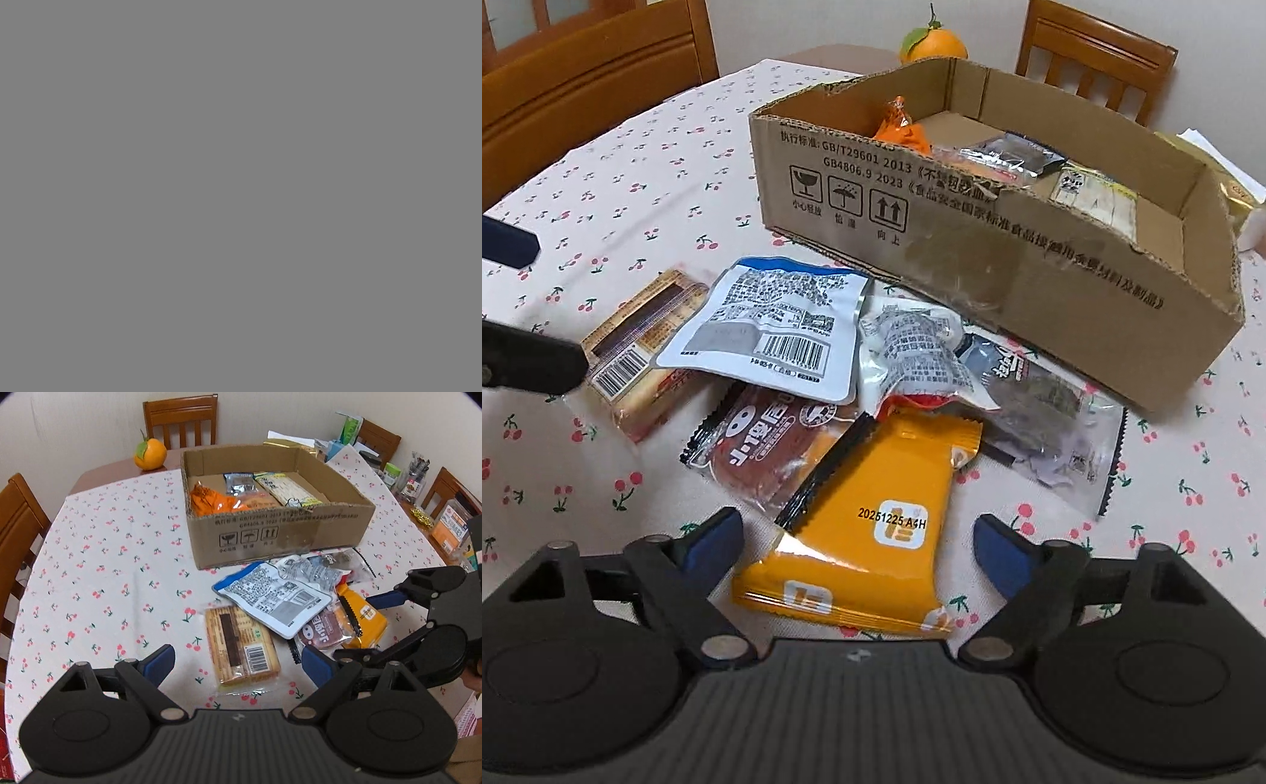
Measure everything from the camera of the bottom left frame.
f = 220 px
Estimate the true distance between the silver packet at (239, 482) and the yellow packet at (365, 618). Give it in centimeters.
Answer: Close to 29 cm.
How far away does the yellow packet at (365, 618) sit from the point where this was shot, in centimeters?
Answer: The depth is 21 cm.
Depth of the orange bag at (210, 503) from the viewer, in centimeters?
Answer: It's roughly 29 cm from the lens.
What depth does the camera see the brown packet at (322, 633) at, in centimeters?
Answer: 20 cm, roughly.
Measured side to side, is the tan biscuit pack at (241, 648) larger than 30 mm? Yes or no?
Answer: Yes.
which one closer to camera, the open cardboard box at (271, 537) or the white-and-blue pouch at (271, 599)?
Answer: Going with the white-and-blue pouch.
